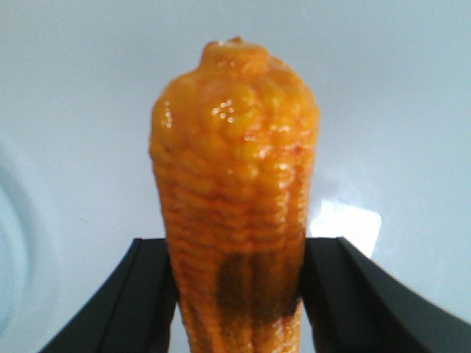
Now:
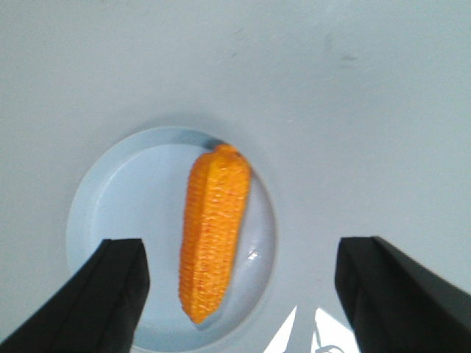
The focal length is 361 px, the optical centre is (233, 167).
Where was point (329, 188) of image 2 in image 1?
[21, 105]
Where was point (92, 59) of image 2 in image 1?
out of view
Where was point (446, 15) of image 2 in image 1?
out of view
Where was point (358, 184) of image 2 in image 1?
[49, 83]
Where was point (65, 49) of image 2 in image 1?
out of view
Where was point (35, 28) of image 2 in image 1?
out of view
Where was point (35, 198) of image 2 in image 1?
out of view
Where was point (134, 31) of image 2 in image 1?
out of view
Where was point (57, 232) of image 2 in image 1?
out of view
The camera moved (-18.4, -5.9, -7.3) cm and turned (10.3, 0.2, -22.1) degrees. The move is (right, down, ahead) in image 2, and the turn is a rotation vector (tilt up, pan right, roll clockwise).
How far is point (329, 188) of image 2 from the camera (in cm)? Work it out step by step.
In image 1: (21, 105)
Lens distortion: small
With the camera's turn undone = (21, 105) rotated by (-10.3, -0.2, 22.1) degrees = (52, 96)
Shift in x = 52 − 329 = -277 px
Pixels from centre = 52 − 233 = -181 px
Depth = (focal length × move right − pixels from centre × move ahead) / shift = (361 × (-18.4) − (-181) × (-7.3)) / (-277) = (-6642.4 − 1321.3) / (-277) = -7963.7 / (-277) = 28.7 cm
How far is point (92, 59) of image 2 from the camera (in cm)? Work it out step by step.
In image 1: out of view, so can't triangulate
Estimated depth ≈ 33.1 cm
